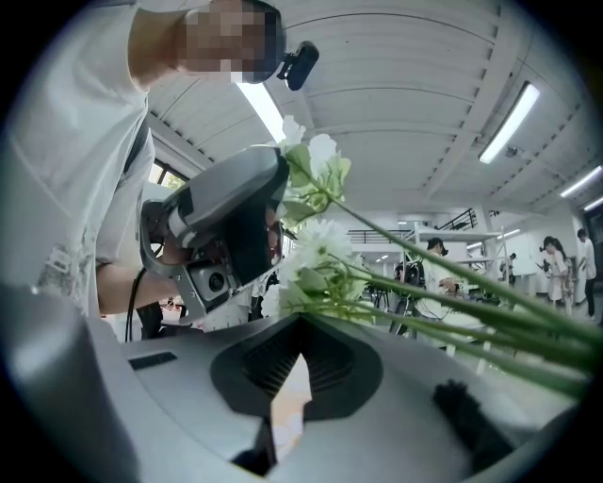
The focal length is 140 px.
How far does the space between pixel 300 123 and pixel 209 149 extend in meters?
1.509

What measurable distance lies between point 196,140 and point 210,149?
27.1 cm

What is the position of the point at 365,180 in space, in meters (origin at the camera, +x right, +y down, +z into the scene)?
(1.141, -1.132, 2.398)

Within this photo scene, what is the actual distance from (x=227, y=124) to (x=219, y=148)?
0.514 metres

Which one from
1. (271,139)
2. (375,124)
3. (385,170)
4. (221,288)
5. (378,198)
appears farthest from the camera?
(378,198)

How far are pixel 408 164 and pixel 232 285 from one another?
2.718 m

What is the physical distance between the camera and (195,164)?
6.012ft

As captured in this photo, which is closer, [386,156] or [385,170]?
[386,156]

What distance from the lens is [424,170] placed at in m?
1.805

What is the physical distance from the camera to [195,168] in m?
1.881

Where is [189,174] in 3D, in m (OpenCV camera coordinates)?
(-1.932, -1.152, 1.906)

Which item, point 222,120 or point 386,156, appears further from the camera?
point 386,156

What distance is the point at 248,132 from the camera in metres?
1.562

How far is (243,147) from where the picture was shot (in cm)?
182.9

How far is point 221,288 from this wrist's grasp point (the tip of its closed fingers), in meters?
0.080

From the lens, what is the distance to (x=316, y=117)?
1.340 metres

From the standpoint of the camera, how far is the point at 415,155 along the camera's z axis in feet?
5.190

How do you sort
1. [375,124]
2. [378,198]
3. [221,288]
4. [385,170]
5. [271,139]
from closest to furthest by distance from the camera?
[221,288], [375,124], [271,139], [385,170], [378,198]

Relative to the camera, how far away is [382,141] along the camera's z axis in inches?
59.50

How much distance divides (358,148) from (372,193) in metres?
1.158

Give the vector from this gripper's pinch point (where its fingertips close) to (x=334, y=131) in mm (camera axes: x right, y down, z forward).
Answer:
(389, -1431, 1393)

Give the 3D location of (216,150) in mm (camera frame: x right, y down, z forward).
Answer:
(-1394, -1460, 1836)

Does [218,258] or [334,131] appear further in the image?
[334,131]

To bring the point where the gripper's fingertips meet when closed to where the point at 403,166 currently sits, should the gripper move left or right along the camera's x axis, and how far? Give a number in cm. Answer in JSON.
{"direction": "right", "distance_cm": 162.3}

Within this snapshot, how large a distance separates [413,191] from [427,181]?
0.355 m

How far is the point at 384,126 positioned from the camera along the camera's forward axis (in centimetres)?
130.1
